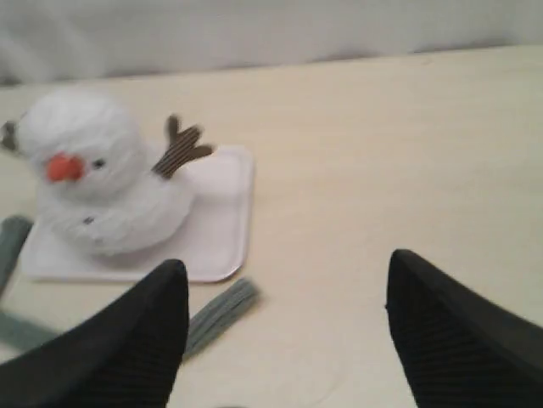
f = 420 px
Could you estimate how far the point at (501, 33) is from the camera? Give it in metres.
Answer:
0.608 metres
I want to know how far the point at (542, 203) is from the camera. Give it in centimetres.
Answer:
45.2 centimetres
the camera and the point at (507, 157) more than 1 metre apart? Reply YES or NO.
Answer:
NO
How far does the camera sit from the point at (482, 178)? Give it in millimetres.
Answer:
481 millimetres
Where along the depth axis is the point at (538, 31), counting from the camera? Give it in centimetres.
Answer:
60.1 centimetres
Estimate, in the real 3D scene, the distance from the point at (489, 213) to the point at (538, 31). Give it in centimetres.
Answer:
32.7 centimetres
